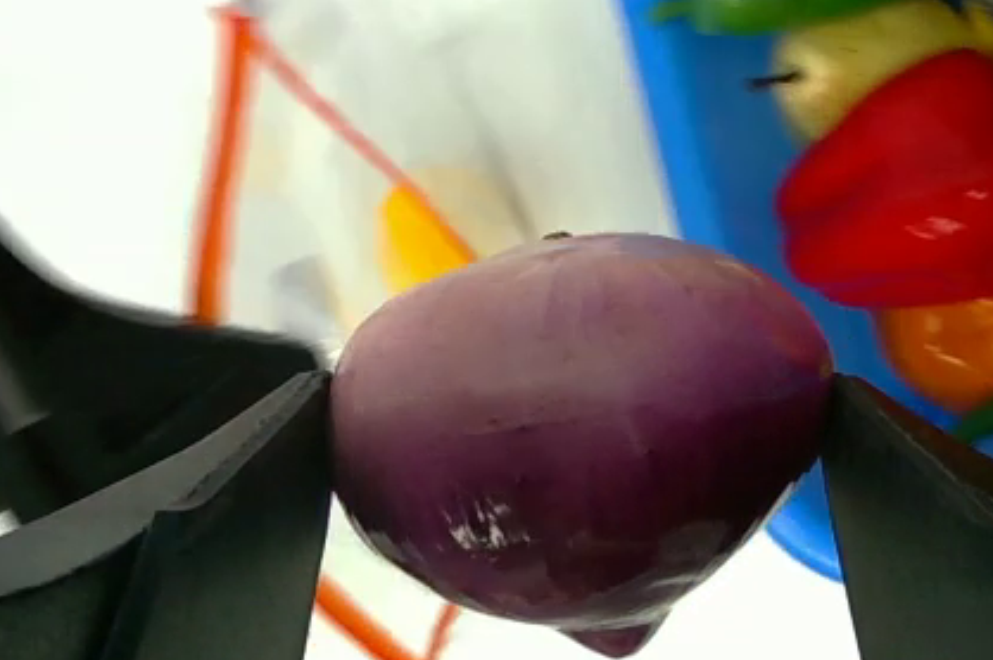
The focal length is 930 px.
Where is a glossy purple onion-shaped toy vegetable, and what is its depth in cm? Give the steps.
Position in the image: (564, 331)
Endpoints: (424, 582), (712, 250)
Span in the image = √((712 − 424)² + (582 − 250)²) = 440 px
Real span ≈ 6.0 cm
Distance from the camera = focal length × real span ÷ span in the image = 930 × 6.0 ÷ 440 = 12.7 cm
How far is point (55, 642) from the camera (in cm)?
6.7
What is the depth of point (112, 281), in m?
0.64
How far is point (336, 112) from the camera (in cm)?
54.0
